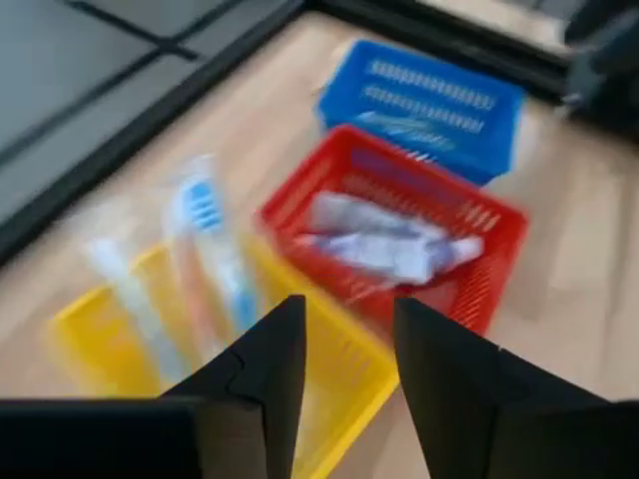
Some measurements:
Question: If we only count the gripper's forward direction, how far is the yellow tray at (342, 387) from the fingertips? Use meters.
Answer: roughly 0.110 meters

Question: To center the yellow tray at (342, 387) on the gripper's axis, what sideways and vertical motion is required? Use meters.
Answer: 0.007 meters right and 0.109 meters down

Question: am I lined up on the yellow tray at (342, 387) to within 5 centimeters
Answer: no

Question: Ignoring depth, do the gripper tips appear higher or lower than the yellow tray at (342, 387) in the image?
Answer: higher

